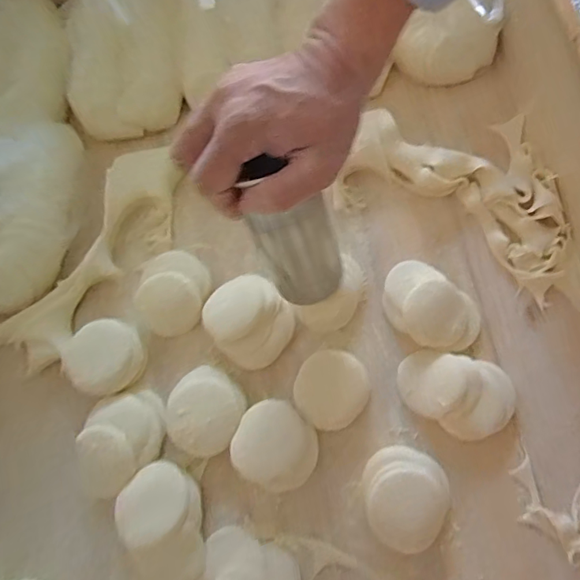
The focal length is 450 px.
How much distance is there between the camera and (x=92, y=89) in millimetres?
512

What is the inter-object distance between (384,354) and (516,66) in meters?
0.34

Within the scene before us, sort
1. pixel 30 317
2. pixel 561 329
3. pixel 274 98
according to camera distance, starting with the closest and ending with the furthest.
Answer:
pixel 274 98 < pixel 561 329 < pixel 30 317

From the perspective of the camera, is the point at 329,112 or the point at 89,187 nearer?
the point at 329,112

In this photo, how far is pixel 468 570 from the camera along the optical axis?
0.37 meters

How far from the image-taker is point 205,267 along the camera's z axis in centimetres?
47.4

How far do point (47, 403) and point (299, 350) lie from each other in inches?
9.20

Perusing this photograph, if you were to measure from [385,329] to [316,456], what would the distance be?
0.406 ft

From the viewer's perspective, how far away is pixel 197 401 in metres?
0.42

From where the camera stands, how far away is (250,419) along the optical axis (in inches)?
16.21

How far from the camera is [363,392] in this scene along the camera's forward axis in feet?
1.36

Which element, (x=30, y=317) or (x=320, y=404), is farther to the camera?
(x=30, y=317)

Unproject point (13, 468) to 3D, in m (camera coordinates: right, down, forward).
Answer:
(-0.234, 0.151, 0.469)

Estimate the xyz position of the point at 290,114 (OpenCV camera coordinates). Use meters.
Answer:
(0.001, -0.094, 0.236)

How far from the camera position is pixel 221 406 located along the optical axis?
41.7cm

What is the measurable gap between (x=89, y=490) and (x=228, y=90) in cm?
35.7

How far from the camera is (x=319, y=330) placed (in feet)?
1.42

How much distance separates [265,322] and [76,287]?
18.8 centimetres

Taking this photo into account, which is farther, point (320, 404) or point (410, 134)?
point (410, 134)

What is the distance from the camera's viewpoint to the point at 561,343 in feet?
1.29

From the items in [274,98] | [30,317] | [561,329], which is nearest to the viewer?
[274,98]

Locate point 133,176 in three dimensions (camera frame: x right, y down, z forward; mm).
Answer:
(-158, -122, 499)

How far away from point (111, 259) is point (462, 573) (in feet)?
1.37
